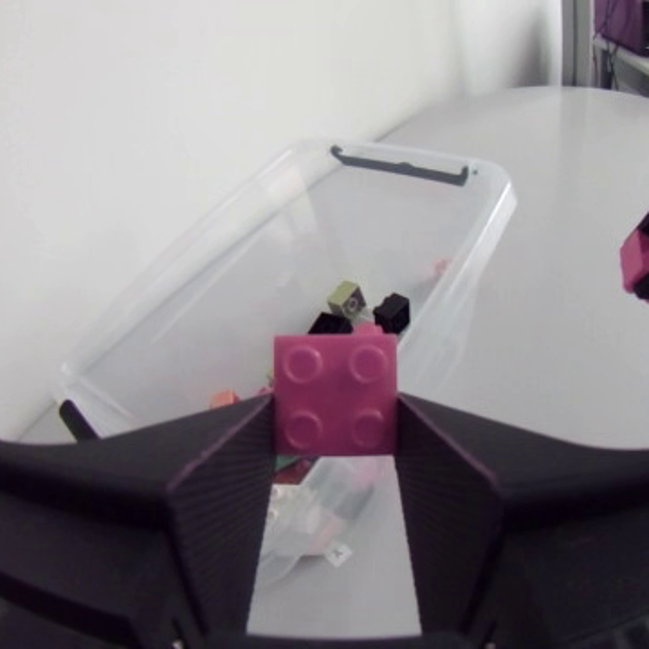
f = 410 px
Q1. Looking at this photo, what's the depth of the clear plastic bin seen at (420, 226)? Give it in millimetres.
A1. 327

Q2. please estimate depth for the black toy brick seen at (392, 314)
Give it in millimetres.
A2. 369

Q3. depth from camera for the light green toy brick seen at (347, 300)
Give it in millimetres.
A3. 399

